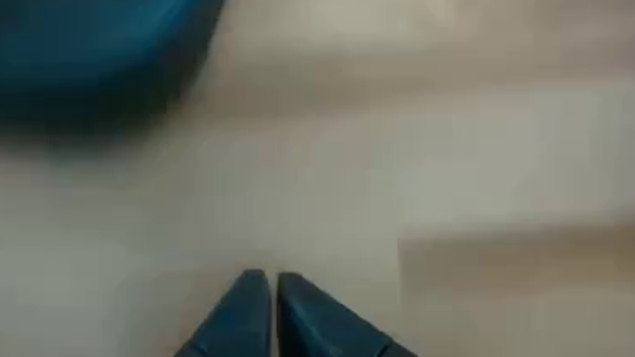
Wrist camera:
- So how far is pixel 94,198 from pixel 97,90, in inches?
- 0.9 in
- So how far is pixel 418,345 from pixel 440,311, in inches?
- 0.3 in
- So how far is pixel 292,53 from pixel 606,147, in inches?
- 2.8 in
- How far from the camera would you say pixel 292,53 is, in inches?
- 4.9 in
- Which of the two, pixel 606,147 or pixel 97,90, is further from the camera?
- pixel 606,147
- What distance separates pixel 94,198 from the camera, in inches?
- 4.3 in
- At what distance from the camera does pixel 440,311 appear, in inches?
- 4.6 in
